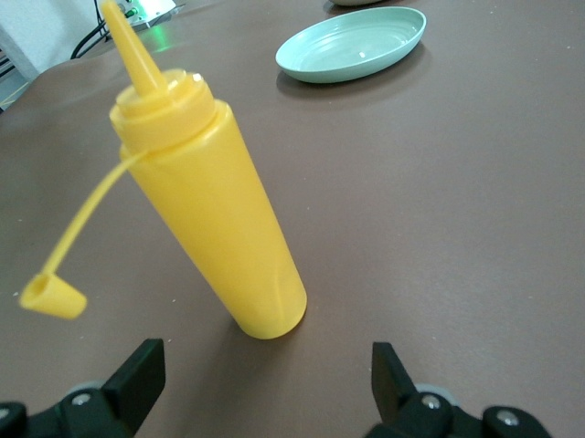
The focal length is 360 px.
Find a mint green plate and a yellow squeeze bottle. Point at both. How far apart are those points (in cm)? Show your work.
Mint green plate: pixel (350, 46), depth ≈ 49.4 cm
Yellow squeeze bottle: pixel (184, 146), depth ≈ 12.2 cm
Difference in the image plane ≈ 24.9 cm
Depth difference = 49.4 − 12.2 = 37.2 cm
Distance = √(difference in the image plane² + depth difference²) = √(24.9² + 37.2²) = 44.8 cm
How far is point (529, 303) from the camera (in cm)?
18.8
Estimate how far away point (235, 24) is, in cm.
77.5
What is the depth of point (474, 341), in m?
0.183
